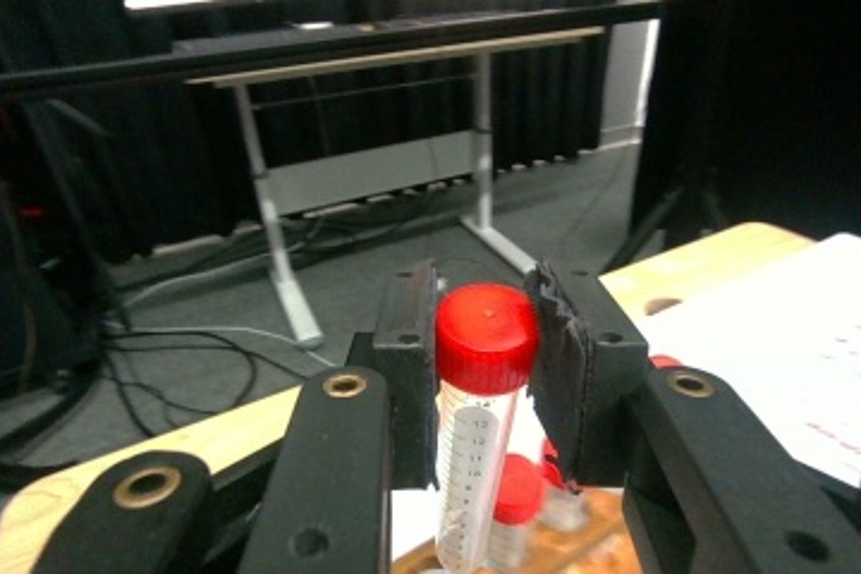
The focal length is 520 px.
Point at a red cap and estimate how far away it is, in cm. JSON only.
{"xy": [484, 324], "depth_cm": 9.3}
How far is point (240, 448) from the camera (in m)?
0.381
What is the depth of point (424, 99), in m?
2.020
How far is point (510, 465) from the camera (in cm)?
17.4
